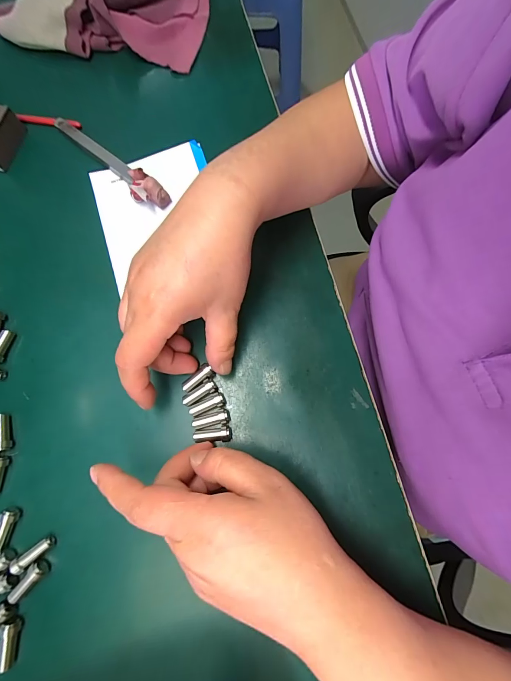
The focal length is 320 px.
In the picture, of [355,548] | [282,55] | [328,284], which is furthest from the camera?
[282,55]

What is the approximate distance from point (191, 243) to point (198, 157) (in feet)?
0.561

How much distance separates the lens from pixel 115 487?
0.564 feet

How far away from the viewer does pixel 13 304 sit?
0.274 meters

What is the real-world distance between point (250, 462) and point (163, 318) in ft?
0.319

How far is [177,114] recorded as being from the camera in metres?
0.360

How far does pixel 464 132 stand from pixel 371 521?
0.833 feet

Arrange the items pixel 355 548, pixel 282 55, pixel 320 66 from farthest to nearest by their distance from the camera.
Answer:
pixel 320 66 > pixel 282 55 > pixel 355 548

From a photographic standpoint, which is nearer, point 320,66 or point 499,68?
point 499,68

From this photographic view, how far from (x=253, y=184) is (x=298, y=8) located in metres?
1.164

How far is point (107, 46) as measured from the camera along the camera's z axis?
33.8 centimetres

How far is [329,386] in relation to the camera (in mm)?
247

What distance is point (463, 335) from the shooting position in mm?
194

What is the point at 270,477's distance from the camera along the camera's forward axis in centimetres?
18.1

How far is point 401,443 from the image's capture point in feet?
0.748

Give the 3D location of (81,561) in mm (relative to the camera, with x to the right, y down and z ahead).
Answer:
(-119, 151, 222)

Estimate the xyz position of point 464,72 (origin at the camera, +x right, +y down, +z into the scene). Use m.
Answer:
(0.116, -0.149, 0.181)

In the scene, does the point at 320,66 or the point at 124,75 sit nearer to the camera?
the point at 124,75

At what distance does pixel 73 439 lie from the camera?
0.241 metres

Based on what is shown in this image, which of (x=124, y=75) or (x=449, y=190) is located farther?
(x=124, y=75)

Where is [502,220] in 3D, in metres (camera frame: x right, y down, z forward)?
(0.135, -0.066, 0.178)

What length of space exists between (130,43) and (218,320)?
0.328 m

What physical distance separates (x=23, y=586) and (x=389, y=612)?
0.225 meters
